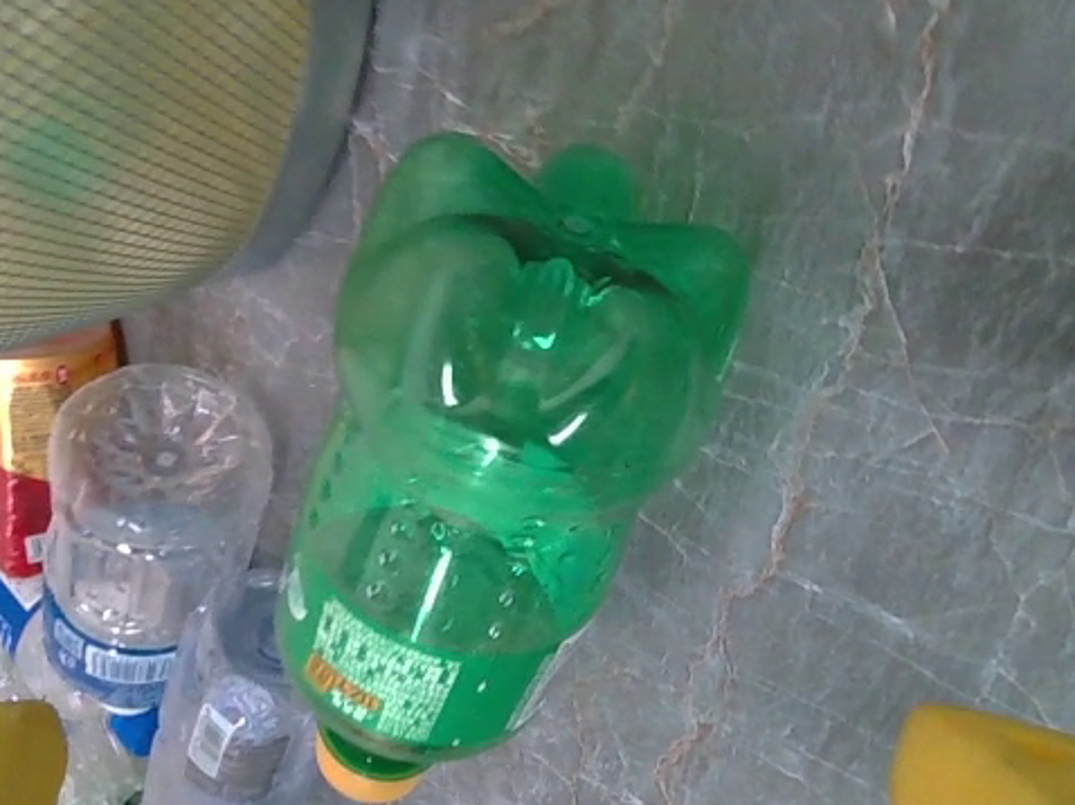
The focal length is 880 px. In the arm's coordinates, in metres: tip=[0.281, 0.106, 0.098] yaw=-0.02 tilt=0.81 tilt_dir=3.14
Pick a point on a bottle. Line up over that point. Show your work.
Bottle: pixel (504, 473)
Going straight down, the gripper lands at: (841, 474)
Offset right in the image: about -0.023 m
Offset up in the image: about 0.014 m
Image right, in the arm's axes = (cos(yaw), sin(yaw)) = (cos(-0.02), sin(-0.02)) = (1.000, -0.020)
Image up, in the arm's axes = (-sin(yaw), cos(yaw)) = (0.020, 1.000)
Move = offset right * image right + offset up * image up = -0.023 * (1.000, -0.020) + 0.014 * (0.020, 1.000) = (-0.023, 0.014) m
New position = tip + move = (0.281, 0.106) + (-0.023, 0.014) = (0.258, 0.120) m
Distance to move = sqrt((-0.023)^2 + 0.014^2) = 0.027 m
Lined up already (within 0.02 m)? 0.027 >= 0.02, so no
